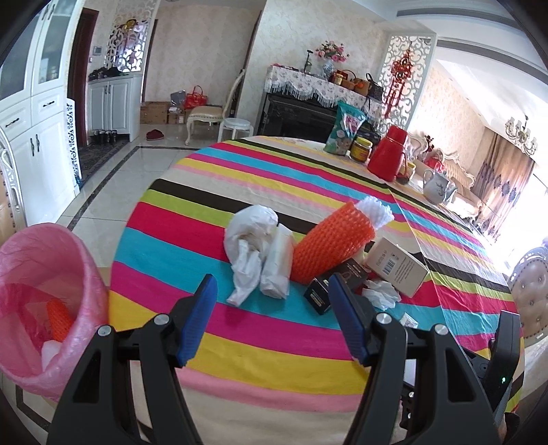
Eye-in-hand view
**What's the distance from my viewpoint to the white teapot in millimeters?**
742 millimeters.

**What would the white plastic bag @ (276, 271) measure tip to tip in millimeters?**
96 millimeters.

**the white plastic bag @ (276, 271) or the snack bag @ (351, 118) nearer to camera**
The white plastic bag.

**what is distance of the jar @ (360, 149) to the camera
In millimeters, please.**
835 millimeters.

